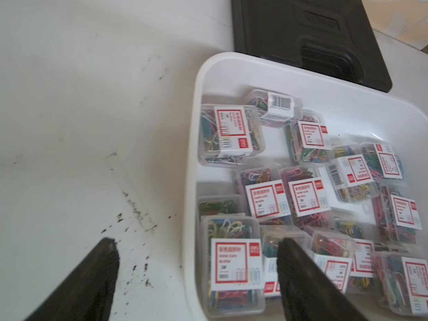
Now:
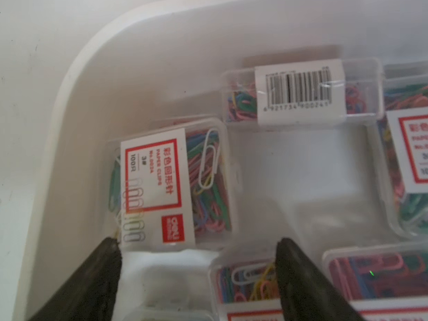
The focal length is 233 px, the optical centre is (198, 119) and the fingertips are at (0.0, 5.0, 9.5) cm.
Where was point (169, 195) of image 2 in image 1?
[240, 130]
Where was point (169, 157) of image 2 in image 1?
[238, 116]
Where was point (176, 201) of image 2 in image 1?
[243, 133]
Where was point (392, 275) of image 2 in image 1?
[298, 175]
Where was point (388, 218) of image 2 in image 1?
[297, 158]
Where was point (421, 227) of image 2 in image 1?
[306, 161]
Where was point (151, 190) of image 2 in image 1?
[232, 128]
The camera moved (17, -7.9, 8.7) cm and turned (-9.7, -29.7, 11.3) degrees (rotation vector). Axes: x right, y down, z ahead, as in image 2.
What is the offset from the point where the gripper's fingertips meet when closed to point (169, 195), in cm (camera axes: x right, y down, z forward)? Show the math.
Match in image 1: (240, 130)
Lens distortion: small
Without the rotation = (240, 130) rotated by (9.7, 29.7, -11.3) degrees = (391, 61)
Shift in x = 391 − 169 = 222 px
Pixels from centre = 391 − 198 = 193 px
Depth = (focal length × move right − pixels from centre × move ahead) / shift = (233 × 17 − 193 × 8.7) / 222 = (3961 − 1679.1) / 222 = 2281.9 / 222 = 10.3 cm
Right of the camera ≈ -1.3 cm
Down from the camera ≈ 3.1 cm
From the fingertips = (right, down, depth) − fingertips = (-1.3, 3.1, 10.3) − (0.0, 5.0, 9.5) = (-1.3, -1.9, 0.8) cm
Between the fingers? no
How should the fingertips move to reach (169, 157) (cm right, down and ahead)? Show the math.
Match in image 1: (238, 116)
Lens distortion: small
Without the rotation = (238, 116) rotated by (9.7, 29.7, -11.3) degrees = (385, 44)
Shift in x = 385 − 169 = 216 px
Pixels from centre = 385 − 198 = 187 px
Depth = (focal length × move right − pixels from centre × move ahead) / shift = (233 × 17 − 187 × 8.7) / 216 = (3961 − 1626.9) / 216 = 2334.1 / 216 = 10.8 cm
Right of the camera ≈ -1.4 cm
Down from the camera ≈ 1.6 cm
From the fingertips = (right, down, depth) − fingertips = (-1.4, 1.6, 10.8) − (0.0, 5.0, 9.5) = (-1.4, -3.4, 1.3) cm
Between the fingers? no
